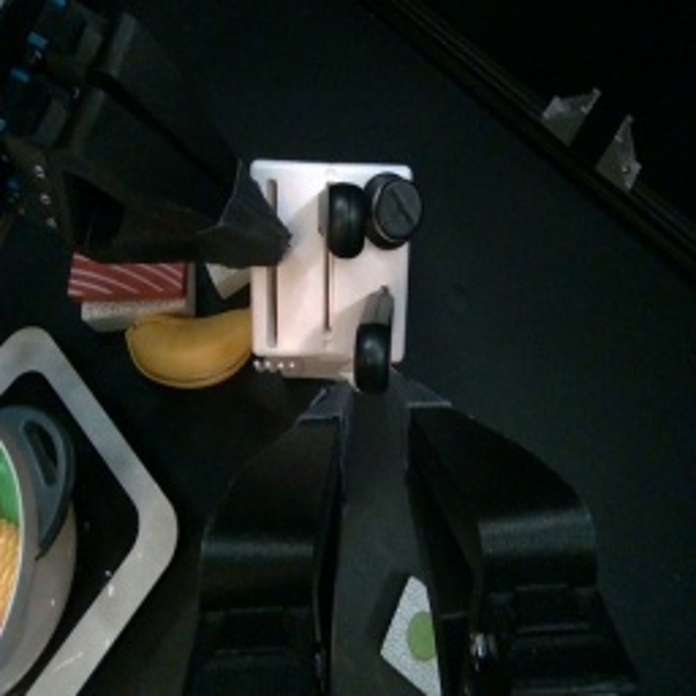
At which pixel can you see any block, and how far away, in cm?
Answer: (305, 300), 18.6 cm
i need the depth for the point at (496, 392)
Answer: about 29.3 cm
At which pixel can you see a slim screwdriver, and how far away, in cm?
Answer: slim screwdriver not found
